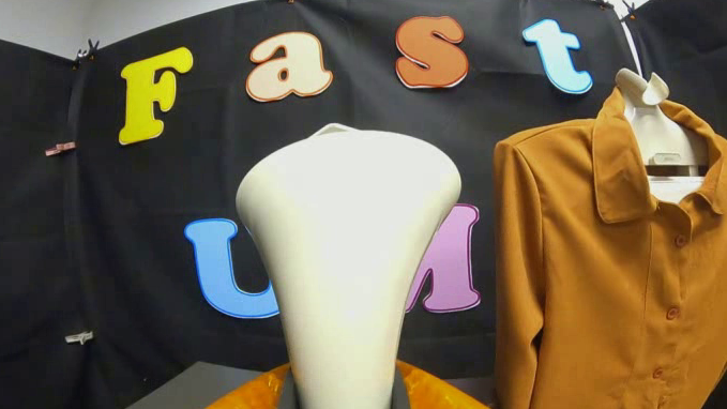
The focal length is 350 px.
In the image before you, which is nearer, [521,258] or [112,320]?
[521,258]

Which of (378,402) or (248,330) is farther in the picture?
(248,330)

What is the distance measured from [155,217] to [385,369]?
3.277ft

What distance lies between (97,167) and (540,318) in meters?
1.244

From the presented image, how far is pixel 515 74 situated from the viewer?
85.2 centimetres

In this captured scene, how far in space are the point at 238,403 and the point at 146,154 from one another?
1.044 meters

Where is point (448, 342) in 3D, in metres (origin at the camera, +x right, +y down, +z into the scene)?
(0.224, 0.407, 0.827)

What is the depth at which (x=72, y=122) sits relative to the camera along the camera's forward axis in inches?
35.92

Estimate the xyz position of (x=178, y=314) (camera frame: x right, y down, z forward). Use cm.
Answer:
(-55.3, 37.6, 89.9)

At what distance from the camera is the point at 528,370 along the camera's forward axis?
302 millimetres

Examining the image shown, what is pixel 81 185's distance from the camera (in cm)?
91.1

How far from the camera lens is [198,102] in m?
0.893

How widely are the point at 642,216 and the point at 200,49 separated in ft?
3.764

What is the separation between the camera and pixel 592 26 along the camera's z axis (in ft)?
2.787

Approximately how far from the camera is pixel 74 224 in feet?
2.979

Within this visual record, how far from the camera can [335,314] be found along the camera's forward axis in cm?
11.6

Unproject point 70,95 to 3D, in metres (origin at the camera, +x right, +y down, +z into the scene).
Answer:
(-1.085, -0.483, 0.902)

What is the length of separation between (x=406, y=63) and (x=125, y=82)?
0.905 meters

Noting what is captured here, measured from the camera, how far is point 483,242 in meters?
0.831

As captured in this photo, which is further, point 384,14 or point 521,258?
point 384,14

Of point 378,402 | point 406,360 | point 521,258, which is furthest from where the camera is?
point 406,360

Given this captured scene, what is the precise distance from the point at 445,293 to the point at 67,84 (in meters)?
1.525

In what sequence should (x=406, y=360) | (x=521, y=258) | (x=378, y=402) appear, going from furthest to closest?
1. (x=406, y=360)
2. (x=521, y=258)
3. (x=378, y=402)
